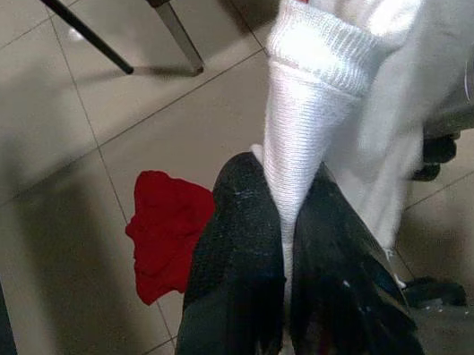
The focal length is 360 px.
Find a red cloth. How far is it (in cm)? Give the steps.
Pixel: (173, 207)
Opposite edges: (139, 295), (180, 180)
Size in the image = sqrt((180 - 139)^2 + (295 - 180)^2) = 122 px
True size ≈ 30.4 cm
Depth = focal length * true size / size in the image = 360 * 30.4 / 122 = 89.7 cm
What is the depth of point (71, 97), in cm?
110.9
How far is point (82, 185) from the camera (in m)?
1.02
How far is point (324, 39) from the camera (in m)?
0.06
